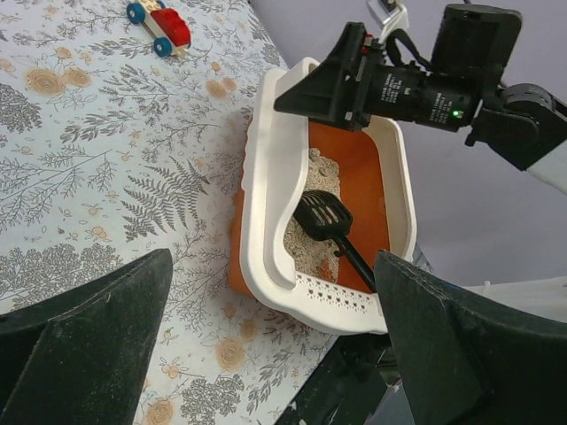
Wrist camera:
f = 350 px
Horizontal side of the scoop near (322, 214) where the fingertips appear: left
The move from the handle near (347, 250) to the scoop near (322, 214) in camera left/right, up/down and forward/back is 4 centimetres left, 6 centimetres up and 1 centimetre forward.
